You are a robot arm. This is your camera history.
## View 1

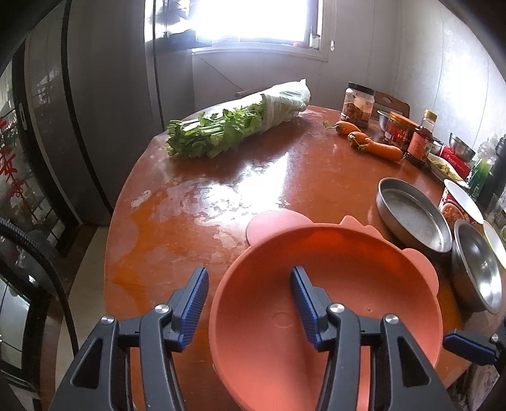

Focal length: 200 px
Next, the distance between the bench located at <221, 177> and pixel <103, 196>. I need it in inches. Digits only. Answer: 43.1
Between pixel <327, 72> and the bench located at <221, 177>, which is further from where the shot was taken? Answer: pixel <327, 72>
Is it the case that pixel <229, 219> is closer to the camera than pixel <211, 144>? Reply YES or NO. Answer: YES
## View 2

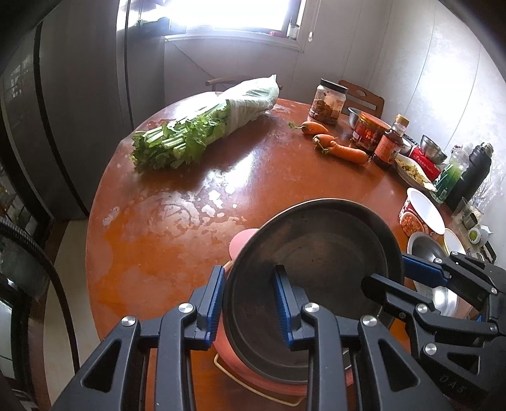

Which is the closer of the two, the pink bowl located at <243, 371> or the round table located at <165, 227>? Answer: pink bowl
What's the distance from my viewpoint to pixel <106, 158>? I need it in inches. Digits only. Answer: 27.1
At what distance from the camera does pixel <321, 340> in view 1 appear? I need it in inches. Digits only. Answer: 2.5
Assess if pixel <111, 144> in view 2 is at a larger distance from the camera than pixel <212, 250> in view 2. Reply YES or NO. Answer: YES
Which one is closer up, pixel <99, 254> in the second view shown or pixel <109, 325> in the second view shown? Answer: pixel <109, 325> in the second view shown
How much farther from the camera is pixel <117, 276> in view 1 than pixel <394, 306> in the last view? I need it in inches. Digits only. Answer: 2.1
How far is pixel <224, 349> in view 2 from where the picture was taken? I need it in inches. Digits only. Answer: 4.3
